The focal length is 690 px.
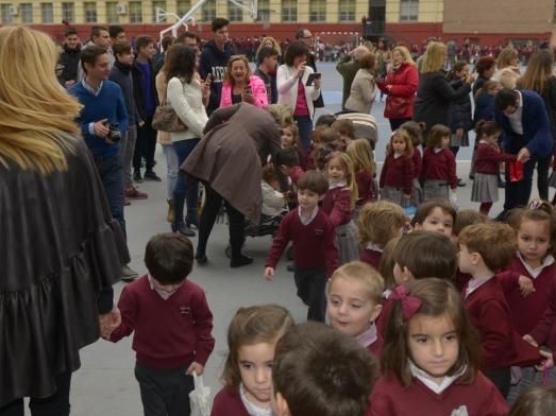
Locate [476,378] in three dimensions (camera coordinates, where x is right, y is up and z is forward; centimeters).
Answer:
(64, -55, 223)

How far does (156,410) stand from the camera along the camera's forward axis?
9.45ft

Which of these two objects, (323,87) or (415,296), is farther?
(323,87)

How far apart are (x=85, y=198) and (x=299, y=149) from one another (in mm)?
4488

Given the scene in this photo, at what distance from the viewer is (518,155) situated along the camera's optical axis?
6262 millimetres

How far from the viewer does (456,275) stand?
3.52m

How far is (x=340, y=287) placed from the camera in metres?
2.76

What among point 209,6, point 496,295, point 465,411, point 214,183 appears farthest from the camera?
point 209,6

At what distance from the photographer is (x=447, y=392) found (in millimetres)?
2182

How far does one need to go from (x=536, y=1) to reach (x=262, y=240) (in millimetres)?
38806

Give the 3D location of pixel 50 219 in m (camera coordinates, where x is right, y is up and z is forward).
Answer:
(-0.74, -0.04, 2.23)

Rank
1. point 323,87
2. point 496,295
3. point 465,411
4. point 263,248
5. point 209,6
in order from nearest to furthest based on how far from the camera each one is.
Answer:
point 465,411, point 496,295, point 263,248, point 323,87, point 209,6

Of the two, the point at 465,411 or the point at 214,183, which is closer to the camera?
the point at 465,411

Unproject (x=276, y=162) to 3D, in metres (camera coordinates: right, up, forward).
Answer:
(-0.01, 0.38, 5.73)

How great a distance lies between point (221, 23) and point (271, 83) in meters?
1.07

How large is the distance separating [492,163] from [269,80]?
2718mm

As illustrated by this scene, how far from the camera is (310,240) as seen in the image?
436cm

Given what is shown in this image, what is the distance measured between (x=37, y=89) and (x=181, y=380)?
1.39 m

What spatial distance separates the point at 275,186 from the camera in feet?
20.1

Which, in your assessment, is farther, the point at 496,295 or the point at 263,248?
the point at 263,248

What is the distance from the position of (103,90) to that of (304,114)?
2.89 m

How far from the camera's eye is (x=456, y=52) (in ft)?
117

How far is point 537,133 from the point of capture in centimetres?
628
